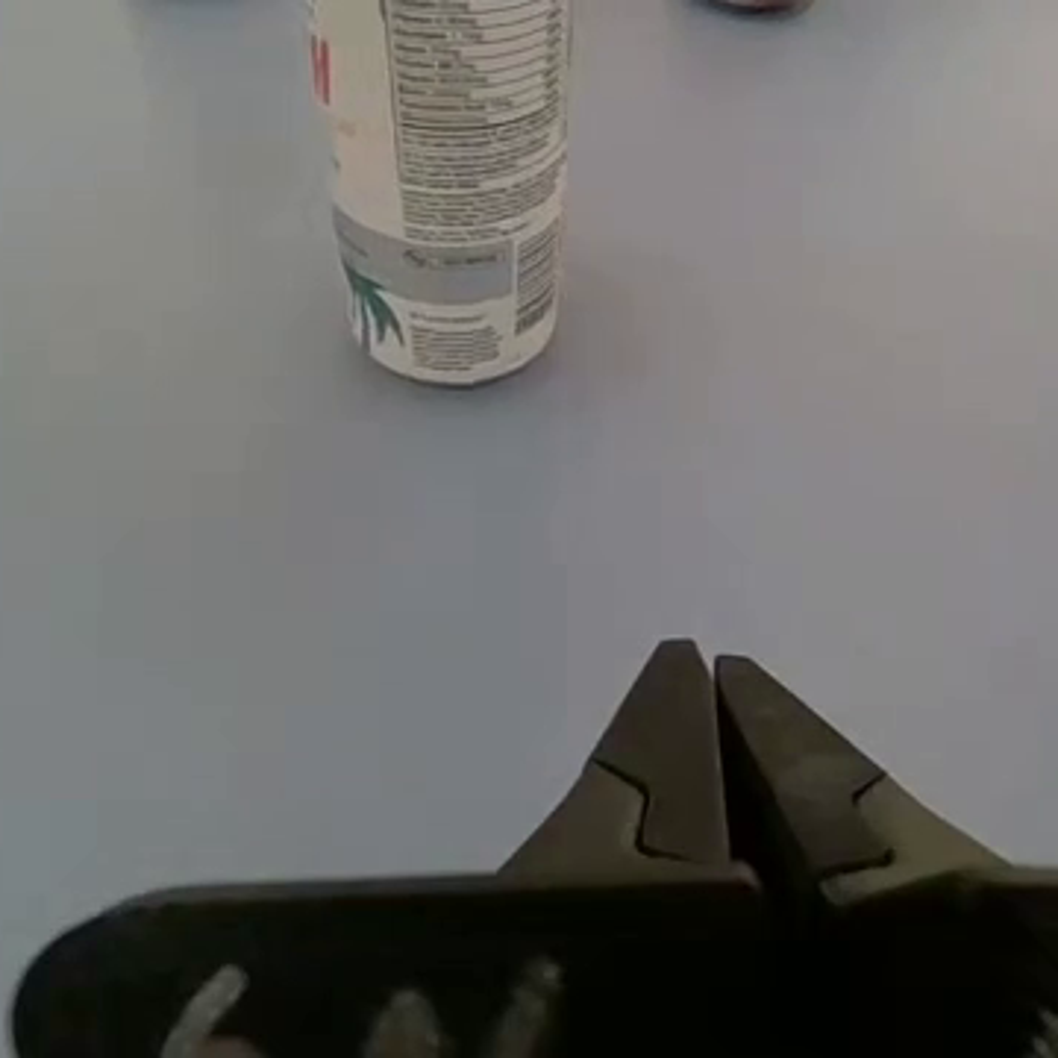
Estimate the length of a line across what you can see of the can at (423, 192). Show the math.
Real size ≈ 5.2 cm
Edges: (333, 192), (562, 192)
Size in pixels = 562 − 333 = 229 px
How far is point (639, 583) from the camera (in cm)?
22.3
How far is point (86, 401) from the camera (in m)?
0.240
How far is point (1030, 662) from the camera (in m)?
0.222
